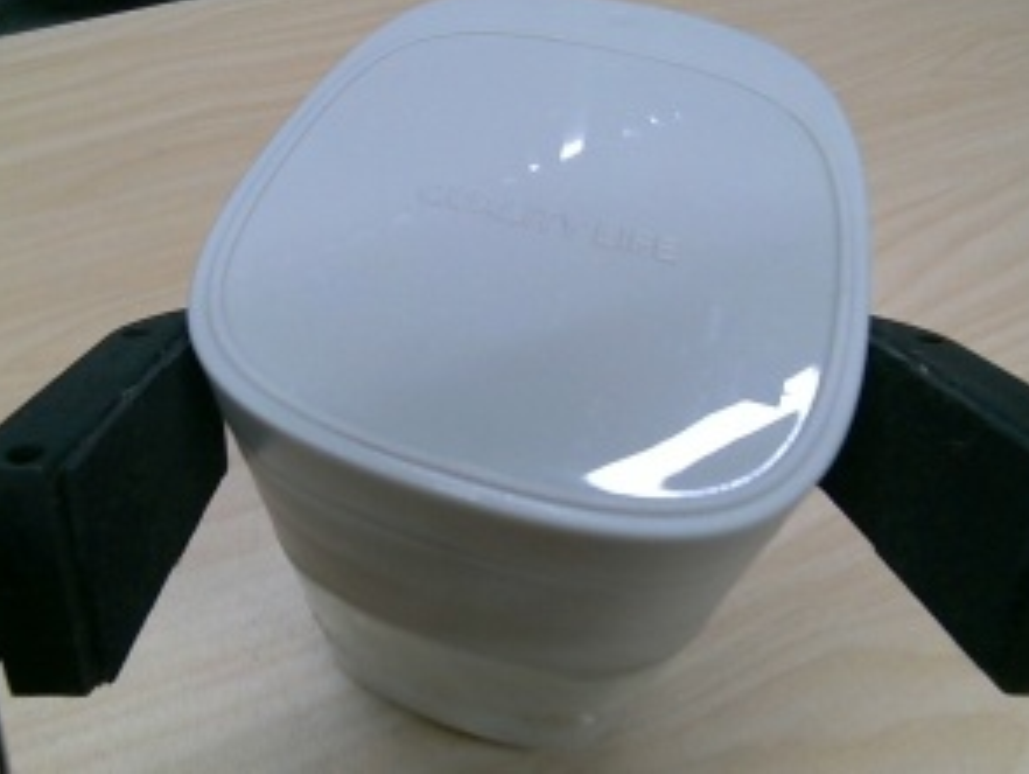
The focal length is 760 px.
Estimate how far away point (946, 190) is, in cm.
26.5
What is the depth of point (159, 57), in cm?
30.5
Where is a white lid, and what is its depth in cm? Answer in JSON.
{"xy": [530, 299], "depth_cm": 8.2}
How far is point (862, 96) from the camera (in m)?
0.30
